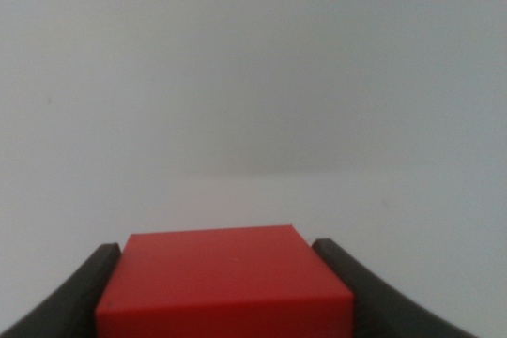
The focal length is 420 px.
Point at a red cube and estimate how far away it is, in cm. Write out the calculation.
Pixel: (222, 283)
Endpoints: (109, 281), (341, 281)
Apparent span = 341 − 109 = 232 px
Actual span ≈ 5.3 cm
Distance from the camera = focal length × actual span / apparent span = 420 × 5.3 / 232 = 9.6 cm
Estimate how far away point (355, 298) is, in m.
0.09
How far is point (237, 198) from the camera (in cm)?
18.8
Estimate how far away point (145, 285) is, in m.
0.10
